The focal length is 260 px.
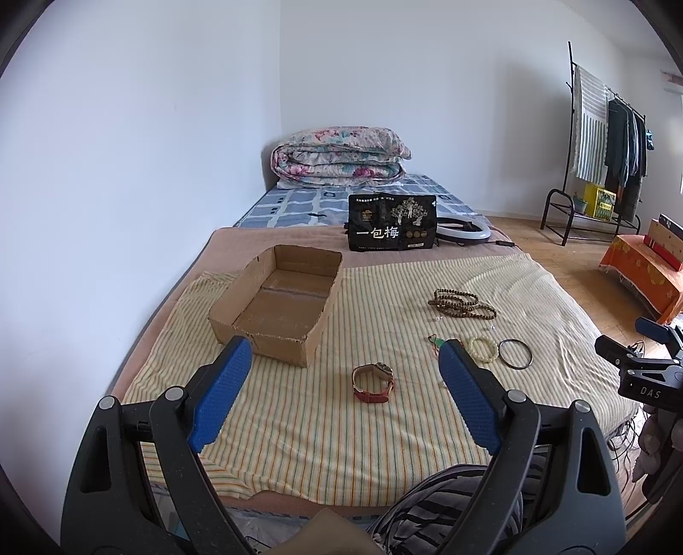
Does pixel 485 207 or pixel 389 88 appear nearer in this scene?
pixel 389 88

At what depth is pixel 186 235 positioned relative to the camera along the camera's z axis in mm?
606

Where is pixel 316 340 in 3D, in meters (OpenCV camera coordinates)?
(-0.039, 0.106, 0.382)

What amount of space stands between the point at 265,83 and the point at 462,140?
1410 millimetres

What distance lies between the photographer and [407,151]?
1.284 meters

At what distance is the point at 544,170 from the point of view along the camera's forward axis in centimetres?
168.3

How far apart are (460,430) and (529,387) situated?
14.4 centimetres

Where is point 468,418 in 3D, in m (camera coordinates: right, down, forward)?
(0.046, 0.055, 0.077)

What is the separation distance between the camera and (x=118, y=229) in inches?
13.95

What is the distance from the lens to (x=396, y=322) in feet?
1.468

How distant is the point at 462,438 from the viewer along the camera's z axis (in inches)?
9.93

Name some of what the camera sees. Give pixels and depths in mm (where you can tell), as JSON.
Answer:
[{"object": "cream bead bracelet", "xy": [483, 344]}, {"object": "red-strap watch", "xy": [372, 382], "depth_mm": 345}, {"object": "open cardboard box", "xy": [278, 305], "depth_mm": 480}, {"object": "dark bangle", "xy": [515, 352]}]

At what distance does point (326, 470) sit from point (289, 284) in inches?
14.74

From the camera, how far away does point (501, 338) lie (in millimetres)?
395

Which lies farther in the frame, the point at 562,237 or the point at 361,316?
the point at 562,237

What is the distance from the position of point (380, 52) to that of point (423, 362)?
73.95 inches

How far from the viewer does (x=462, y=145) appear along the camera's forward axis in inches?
65.39

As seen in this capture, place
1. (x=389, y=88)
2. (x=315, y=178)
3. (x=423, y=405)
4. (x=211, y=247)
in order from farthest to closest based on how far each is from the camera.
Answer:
(x=389, y=88) > (x=315, y=178) > (x=211, y=247) > (x=423, y=405)
